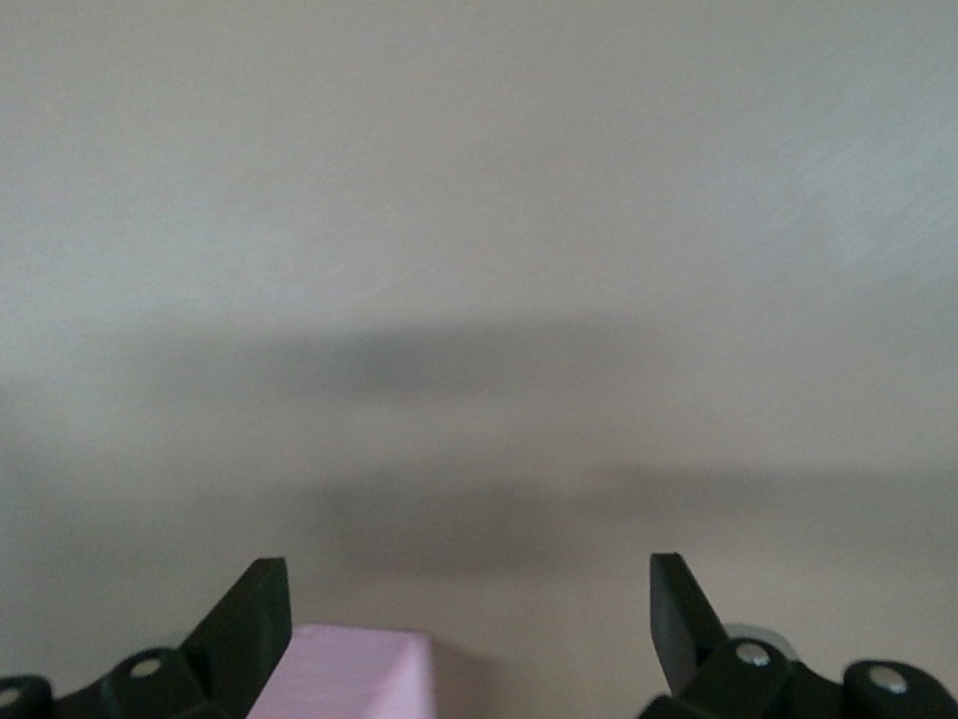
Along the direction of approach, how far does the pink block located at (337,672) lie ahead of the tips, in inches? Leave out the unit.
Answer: 3.2
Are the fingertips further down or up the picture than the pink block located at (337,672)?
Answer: Up
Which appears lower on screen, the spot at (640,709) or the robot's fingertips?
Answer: The spot at (640,709)
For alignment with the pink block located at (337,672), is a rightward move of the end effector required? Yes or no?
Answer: No
